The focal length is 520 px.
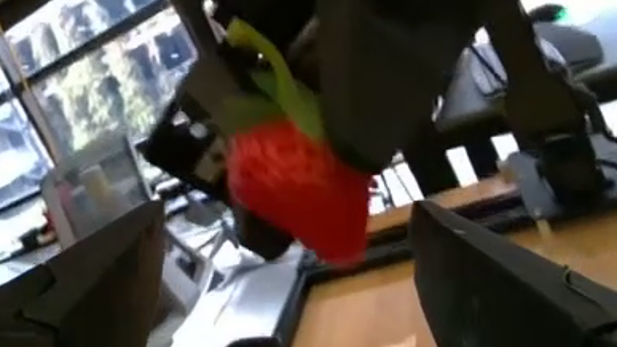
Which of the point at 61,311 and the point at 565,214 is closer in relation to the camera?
the point at 61,311

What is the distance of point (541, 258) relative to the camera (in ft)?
0.27

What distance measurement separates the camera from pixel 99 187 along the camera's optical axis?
154.4 centimetres

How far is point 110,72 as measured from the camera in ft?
11.55

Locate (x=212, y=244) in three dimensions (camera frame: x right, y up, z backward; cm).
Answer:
(-59.0, -43.0, -313.5)

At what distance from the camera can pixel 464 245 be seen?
0.285 feet

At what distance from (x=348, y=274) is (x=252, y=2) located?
1.971 ft

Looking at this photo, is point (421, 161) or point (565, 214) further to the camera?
point (421, 161)

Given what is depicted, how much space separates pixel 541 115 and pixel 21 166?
13.443ft

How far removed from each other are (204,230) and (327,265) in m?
2.48

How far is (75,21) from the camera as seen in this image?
3394 millimetres

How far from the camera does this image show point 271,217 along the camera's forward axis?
0.391ft

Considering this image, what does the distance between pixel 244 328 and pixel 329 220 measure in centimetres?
239.3

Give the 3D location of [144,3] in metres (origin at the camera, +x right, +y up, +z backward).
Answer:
(-1.116, 1.153, -3.326)

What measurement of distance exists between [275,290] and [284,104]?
2.57 m

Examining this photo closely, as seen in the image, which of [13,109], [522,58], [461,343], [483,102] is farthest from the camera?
[13,109]

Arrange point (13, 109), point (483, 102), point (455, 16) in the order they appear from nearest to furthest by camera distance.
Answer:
1. point (455, 16)
2. point (483, 102)
3. point (13, 109)

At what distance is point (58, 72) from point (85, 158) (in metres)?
2.48

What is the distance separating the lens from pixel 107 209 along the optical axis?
5.177ft

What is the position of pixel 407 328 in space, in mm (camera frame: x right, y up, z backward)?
(103, -166, -584)

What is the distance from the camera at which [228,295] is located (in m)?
2.77

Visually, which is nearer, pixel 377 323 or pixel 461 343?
pixel 461 343

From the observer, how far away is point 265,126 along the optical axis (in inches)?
4.71
